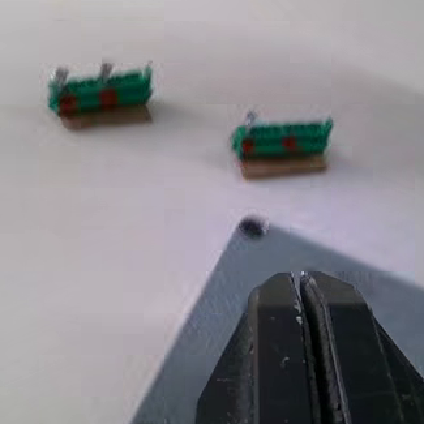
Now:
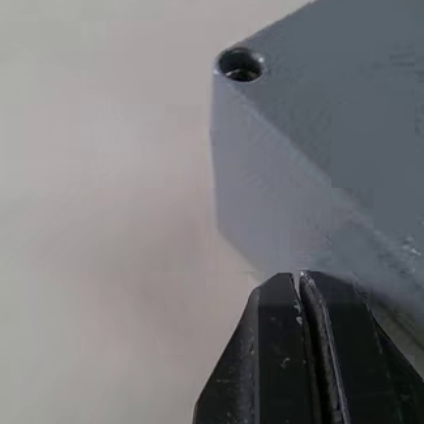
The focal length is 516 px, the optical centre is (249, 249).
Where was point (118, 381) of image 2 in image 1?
out of view
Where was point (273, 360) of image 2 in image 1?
on the gripper
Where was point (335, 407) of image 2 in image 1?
on the gripper
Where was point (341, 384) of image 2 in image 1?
on the gripper
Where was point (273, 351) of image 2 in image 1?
on the gripper
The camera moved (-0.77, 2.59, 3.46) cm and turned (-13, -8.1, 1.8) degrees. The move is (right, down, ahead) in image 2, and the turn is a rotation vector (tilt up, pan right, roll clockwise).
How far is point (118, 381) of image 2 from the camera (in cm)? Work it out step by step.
Same point in image 1: out of view, so can't triangulate
Depth by eye ≈ 11.9 cm
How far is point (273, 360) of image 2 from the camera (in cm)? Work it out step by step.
Same point in image 1: it moves with the camera, so can't triangulate
Depth by eye ≈ 6.7 cm
